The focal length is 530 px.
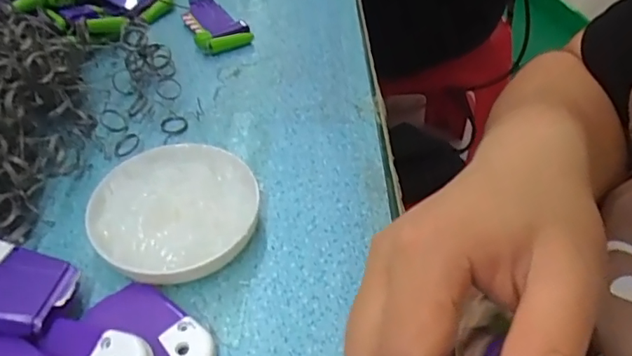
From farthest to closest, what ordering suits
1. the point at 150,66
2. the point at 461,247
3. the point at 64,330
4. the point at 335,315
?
the point at 150,66 > the point at 335,315 > the point at 64,330 > the point at 461,247

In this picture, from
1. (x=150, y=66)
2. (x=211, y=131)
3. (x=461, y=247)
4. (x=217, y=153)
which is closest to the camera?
(x=461, y=247)

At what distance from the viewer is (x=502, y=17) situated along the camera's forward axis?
915 mm

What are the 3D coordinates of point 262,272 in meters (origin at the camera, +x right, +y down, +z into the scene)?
(-0.029, 0.050, 0.281)

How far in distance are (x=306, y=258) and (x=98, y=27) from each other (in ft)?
0.852

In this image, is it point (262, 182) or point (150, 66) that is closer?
point (262, 182)

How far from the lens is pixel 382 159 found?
1.116 feet

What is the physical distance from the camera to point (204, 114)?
0.364m

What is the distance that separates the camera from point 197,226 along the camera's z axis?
0.277m

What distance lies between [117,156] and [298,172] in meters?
0.118

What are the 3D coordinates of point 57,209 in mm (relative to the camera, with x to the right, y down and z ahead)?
(-153, 19, 313)

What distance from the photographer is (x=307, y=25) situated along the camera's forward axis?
449 mm

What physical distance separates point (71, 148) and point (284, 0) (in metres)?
0.244

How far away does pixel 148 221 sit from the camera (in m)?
0.275

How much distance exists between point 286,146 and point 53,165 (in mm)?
140

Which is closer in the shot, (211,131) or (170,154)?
(170,154)

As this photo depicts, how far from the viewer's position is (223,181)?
0.312 meters

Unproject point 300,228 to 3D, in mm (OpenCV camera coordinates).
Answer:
(-9, 29, 302)

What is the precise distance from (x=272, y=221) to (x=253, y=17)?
232 millimetres

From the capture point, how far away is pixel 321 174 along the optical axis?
0.331 m

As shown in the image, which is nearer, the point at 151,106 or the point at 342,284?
the point at 342,284

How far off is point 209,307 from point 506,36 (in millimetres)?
859

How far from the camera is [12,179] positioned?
28.8 cm
